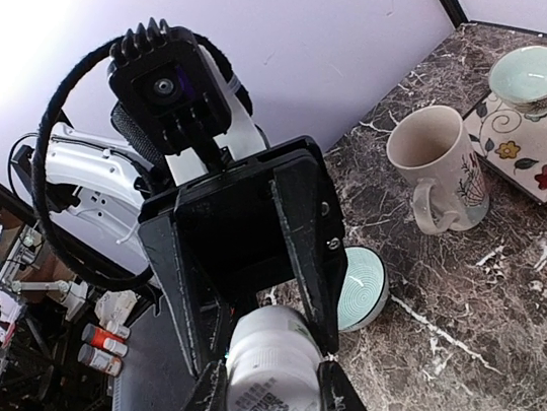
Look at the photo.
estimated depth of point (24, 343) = 289 cm.
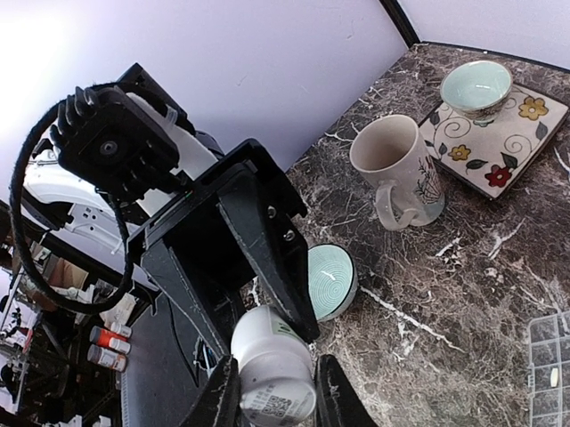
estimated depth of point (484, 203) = 34 cm.
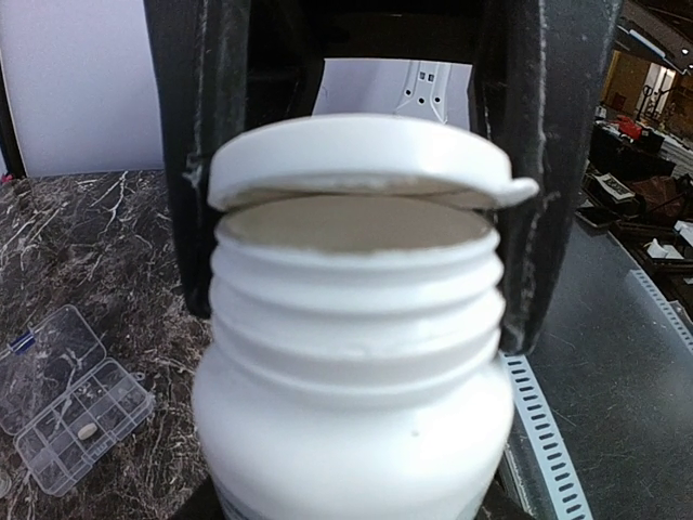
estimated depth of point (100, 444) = 24 cm.
